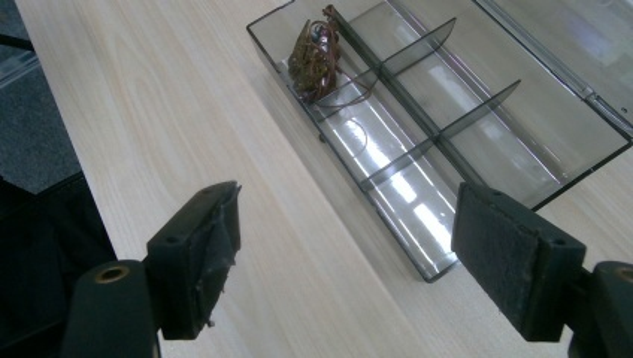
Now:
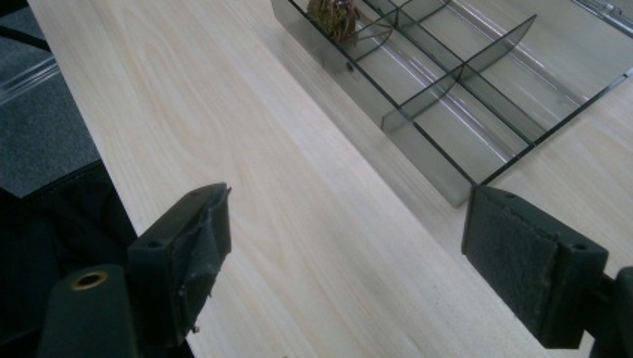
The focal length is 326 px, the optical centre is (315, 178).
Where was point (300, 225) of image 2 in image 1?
[273, 280]
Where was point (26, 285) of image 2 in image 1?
[33, 296]
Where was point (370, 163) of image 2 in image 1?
[344, 221]
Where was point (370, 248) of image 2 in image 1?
[336, 307]
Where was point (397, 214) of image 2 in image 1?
[364, 275]
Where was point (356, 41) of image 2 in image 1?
[337, 94]
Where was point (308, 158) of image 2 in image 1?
[285, 213]
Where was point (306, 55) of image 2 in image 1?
[291, 100]
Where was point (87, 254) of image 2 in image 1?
[88, 268]
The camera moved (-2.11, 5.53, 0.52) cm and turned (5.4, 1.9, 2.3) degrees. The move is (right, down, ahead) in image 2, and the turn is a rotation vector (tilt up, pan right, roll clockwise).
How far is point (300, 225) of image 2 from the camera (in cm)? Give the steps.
In image 1: (273, 280)
Lens distortion: small
With the camera's turn undone = (273, 280) rotated by (-5.4, -1.9, -2.3) degrees = (265, 317)
Shift in y = 317 - 225 = 92 px
Pixels from centre = 317 - 178 = 139 px
Depth = (focal length * move down - pixels from centre * move ahead) / shift = (326 * 5.53 - 139 * 0.52) / 92 = (1802.78 - 72.28) / 92 = 1730.5 / 92 = 18.8 cm
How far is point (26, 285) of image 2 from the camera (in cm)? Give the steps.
In image 1: (33, 296)
Lens distortion: small
With the camera's turn undone = (33, 296) rotated by (-5.4, -1.9, -2.3) degrees = (7, 349)
Shift in y = 349 - 285 = 64 px
Pixels from centre = 349 - 178 = 171 px
Depth = (focal length * move down - pixels from centre * move ahead) / shift = (326 * 5.53 - 171 * 0.52) / 64 = (1802.78 - 88.92) / 64 = 1713.86 / 64 = 26.8 cm
